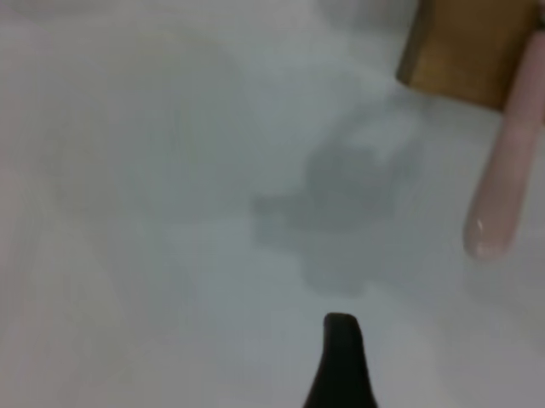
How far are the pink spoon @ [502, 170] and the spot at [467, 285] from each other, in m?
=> I get 0.079m.
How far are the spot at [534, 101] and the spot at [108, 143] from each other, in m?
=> I get 0.148m.
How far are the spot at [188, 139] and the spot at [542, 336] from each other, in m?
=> I get 0.159m.
